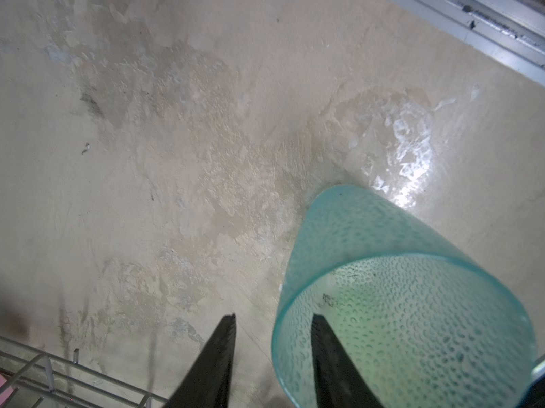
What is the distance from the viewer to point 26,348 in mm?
294

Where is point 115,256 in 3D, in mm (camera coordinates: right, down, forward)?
(-155, 48, 229)

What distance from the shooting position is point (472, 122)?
14.8cm

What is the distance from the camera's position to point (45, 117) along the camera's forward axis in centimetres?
19.5

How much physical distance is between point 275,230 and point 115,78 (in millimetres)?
166

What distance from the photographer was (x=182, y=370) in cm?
26.4

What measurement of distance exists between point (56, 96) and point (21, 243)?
16.0 cm

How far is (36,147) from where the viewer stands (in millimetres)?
205

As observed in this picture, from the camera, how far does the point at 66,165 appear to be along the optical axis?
0.21 meters

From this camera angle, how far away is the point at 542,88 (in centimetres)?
13.8

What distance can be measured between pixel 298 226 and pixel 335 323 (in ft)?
0.24

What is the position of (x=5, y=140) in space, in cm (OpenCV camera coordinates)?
(-24.1, -5.4, 20.8)

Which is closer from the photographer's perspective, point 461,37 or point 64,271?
point 461,37

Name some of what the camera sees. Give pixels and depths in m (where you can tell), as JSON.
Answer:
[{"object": "table", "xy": [127, 140], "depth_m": 0.189}, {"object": "teal cup", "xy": [375, 240]}]

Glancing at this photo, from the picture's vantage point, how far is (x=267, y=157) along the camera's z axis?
0.18 meters

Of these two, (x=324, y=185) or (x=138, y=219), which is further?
(x=138, y=219)

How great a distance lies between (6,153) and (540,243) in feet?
1.46
